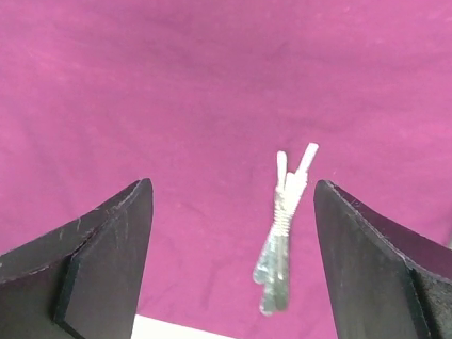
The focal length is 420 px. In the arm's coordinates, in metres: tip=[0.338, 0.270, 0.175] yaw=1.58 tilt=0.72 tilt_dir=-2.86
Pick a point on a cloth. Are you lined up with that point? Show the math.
Cloth: pixel (172, 31)
Going straight down, the gripper lands at: (286, 124)
Gap right in the picture ~ -0.084 m
Gap up in the picture ~ 0.066 m
Picture right, in the arm's axes = (cos(yaw), sin(yaw)) = (cos(1.58), sin(1.58)) = (-0.009, 1.000)
Picture up, in the arm's axes = (-sin(yaw), cos(yaw)) = (-1.000, -0.009)
Move = gap right * picture right + gap up * picture up = -0.084 * (-0.009, 1.000) + 0.066 * (-1.000, -0.009) = (-0.065, -0.085) m
Target = tip + move = (0.338, 0.270) + (-0.065, -0.085) = (0.273, 0.185) m
Distance to move = sqrt((-0.065)**2 + (-0.085)**2) = 0.107 m
Lined up (within 0.02 m)? 0.107 >= 0.02, so no
